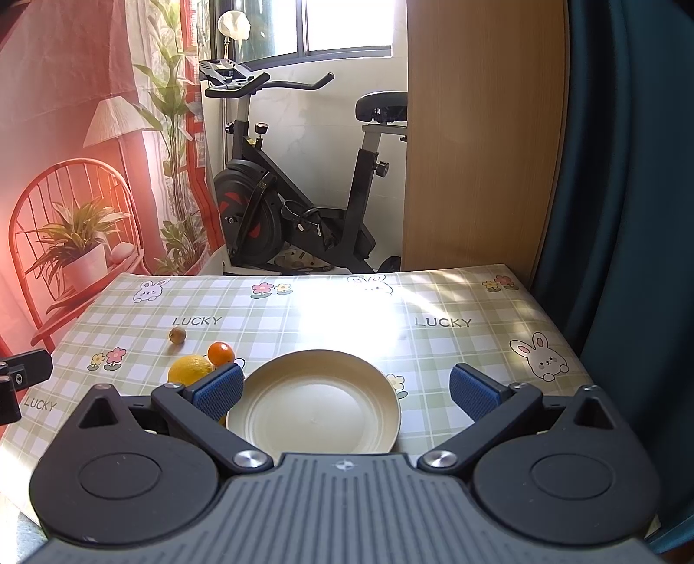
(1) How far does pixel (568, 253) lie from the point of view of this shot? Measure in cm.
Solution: approx. 49.3 centimetres
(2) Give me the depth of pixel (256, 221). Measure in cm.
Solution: approx. 134.5 centimetres
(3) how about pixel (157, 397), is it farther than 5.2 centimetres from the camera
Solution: yes
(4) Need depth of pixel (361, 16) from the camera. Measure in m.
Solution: approx. 1.074 metres
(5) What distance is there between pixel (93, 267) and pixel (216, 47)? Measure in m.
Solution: approx. 1.379 metres
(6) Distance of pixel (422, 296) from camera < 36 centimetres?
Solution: no
